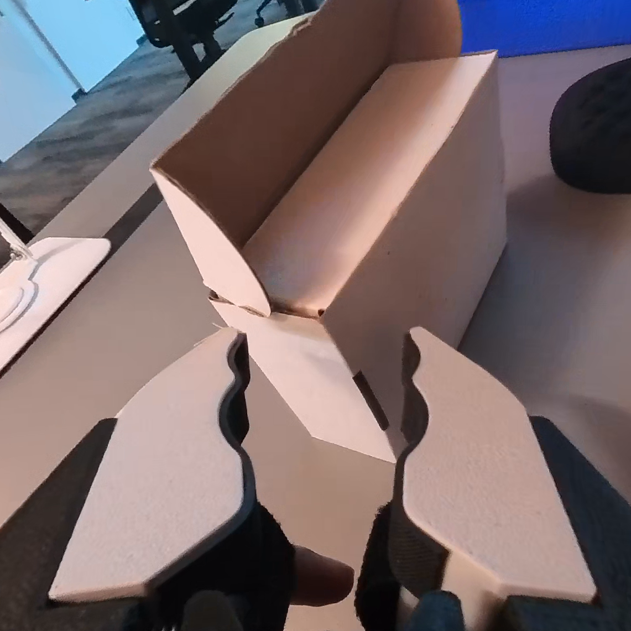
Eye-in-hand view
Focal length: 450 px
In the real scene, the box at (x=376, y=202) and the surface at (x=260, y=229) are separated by 1.7 inches, point to point.
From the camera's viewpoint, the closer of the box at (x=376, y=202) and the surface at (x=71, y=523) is the surface at (x=71, y=523).
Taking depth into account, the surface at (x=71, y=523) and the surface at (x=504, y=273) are 9.6 inches apart.
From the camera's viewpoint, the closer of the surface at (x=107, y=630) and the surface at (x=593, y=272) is the surface at (x=107, y=630).
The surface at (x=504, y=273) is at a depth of 10.0 inches.
